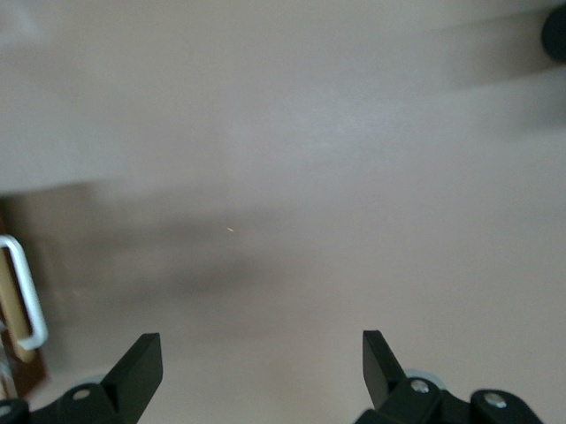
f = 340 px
1. How far does the camera sit from the spot at (181, 33), in cm?
About 55.7 cm.
2. What's the camera's distance to the spot at (474, 118), in cm?
About 56.5 cm.
3. camera to the spot at (158, 45) distance pls
Report lengths in cm.
About 56.1 cm.
